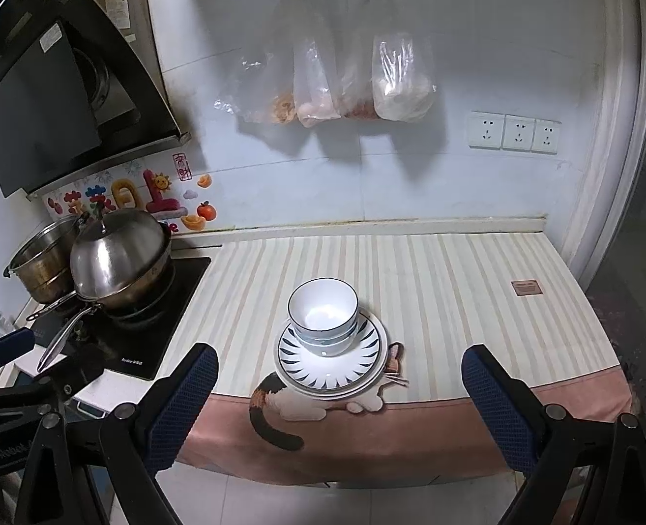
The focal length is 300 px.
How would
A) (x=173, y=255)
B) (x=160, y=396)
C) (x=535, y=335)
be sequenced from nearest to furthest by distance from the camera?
(x=160, y=396)
(x=535, y=335)
(x=173, y=255)

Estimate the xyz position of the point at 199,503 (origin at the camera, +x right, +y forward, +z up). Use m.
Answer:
(-0.515, 0.861, -0.972)

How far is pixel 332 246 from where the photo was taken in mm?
786

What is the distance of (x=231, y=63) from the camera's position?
1.750ft

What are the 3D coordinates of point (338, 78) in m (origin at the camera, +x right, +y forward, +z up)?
(0.026, 0.497, 0.345)

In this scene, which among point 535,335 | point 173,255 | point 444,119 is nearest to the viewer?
point 535,335

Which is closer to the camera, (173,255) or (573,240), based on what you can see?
(573,240)

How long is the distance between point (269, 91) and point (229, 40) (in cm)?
17.2

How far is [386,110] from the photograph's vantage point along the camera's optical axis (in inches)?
18.05

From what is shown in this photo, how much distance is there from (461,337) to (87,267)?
796 millimetres

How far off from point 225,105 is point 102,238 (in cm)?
38.4

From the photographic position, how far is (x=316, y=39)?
44.1 centimetres

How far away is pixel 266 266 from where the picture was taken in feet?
2.479

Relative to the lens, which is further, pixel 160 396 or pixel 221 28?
pixel 221 28

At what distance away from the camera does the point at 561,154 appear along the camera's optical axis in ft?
1.871

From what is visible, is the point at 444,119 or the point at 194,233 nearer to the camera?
the point at 444,119

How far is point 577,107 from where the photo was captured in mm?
476

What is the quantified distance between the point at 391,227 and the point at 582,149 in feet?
1.956

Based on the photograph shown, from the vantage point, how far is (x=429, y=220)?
0.759m

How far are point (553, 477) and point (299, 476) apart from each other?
21.60 inches

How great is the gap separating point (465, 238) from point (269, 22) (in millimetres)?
698

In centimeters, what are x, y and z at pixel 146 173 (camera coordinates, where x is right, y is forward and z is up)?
(-50.4, 73.1, 25.0)

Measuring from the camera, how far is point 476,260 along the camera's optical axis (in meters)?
0.673
